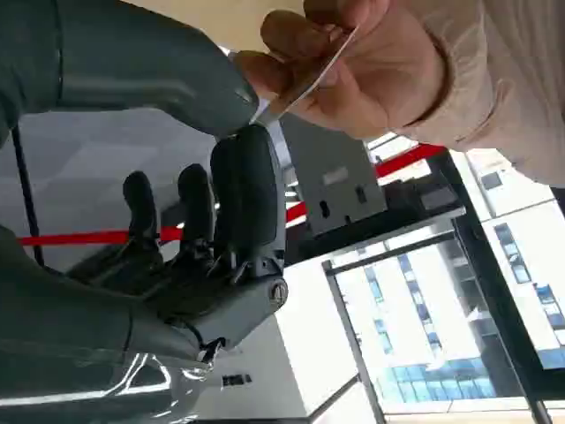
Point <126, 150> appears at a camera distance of 2401 millimetres.
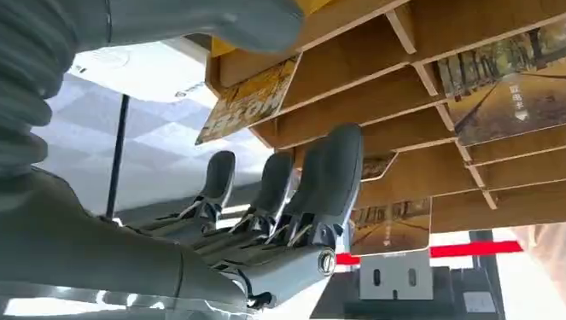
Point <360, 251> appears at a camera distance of 240 millimetres.
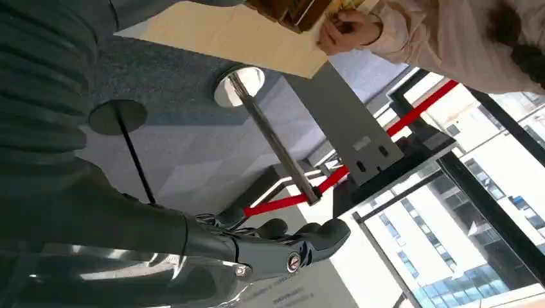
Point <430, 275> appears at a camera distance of 3183 millimetres.
